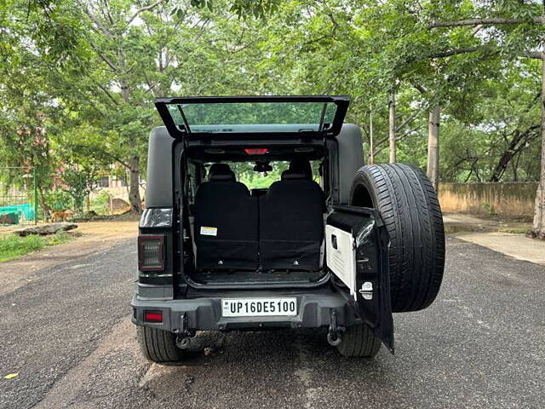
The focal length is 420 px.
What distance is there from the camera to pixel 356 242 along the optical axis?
7.82 ft

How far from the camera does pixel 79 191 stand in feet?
66.8

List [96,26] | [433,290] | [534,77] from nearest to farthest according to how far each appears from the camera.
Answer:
[433,290] < [534,77] < [96,26]

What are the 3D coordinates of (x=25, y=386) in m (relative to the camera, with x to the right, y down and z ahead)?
(-1.79, 1.32, 3.04)

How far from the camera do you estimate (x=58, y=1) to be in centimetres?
689

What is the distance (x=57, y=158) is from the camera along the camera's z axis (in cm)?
1873

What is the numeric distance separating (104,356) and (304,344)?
1732 mm

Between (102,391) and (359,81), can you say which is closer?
(102,391)

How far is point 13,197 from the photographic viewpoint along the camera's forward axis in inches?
606

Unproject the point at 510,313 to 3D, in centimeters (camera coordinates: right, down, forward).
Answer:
(266, 122, 468)

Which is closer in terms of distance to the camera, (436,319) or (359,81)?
(436,319)

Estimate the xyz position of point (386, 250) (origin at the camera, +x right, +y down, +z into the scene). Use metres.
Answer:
(0.64, 0.25, 2.34)

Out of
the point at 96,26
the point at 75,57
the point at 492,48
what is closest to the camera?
the point at 75,57

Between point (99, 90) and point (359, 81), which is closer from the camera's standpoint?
point (359, 81)

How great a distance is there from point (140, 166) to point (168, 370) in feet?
71.9

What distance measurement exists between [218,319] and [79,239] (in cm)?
1129

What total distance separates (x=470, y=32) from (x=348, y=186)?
1180cm

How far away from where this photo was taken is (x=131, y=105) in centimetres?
1967

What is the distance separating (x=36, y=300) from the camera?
564cm

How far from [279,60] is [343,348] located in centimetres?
1238

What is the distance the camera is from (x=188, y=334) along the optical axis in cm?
284

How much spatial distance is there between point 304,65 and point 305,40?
155 cm

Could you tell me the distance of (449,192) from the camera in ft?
76.9
